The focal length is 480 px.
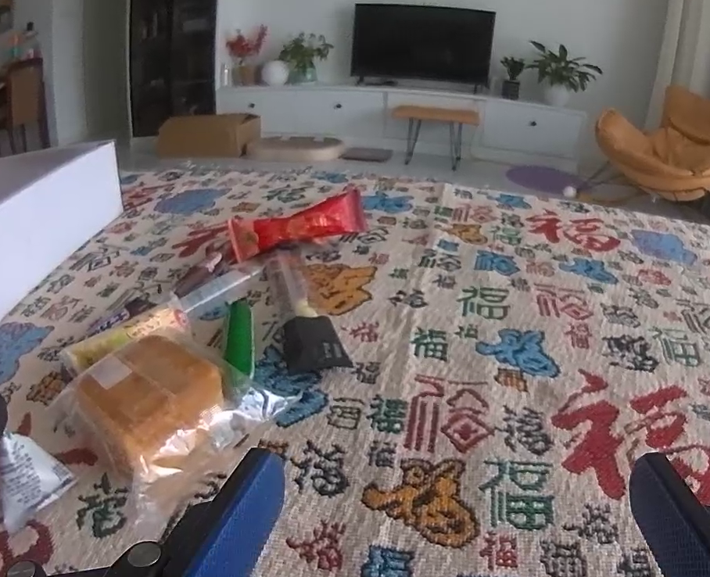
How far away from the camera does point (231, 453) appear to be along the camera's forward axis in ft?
0.82

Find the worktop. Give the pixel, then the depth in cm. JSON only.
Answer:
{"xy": [536, 431], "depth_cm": 25.7}

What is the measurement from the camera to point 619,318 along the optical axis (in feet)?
1.20

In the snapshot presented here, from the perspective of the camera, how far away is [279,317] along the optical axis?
37.1 centimetres

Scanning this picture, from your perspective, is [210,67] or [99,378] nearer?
[99,378]

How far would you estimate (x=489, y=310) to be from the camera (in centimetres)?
37.5

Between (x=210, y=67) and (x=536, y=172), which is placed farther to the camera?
(x=210, y=67)

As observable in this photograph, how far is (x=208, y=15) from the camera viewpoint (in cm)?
271.2

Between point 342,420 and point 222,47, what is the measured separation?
125.19 inches

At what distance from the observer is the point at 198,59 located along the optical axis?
2.87 meters

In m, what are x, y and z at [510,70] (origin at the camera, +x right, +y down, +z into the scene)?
(0.857, -1.299, 2.531)

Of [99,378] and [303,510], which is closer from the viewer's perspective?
[303,510]

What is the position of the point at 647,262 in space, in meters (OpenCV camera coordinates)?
(0.318, -0.034, 0.462)

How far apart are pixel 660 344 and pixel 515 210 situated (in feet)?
0.97

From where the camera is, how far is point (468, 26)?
2492 mm

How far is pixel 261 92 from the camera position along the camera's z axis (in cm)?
285.3

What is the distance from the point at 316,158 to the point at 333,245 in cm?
225.4

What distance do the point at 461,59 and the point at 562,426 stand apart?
109.68 inches
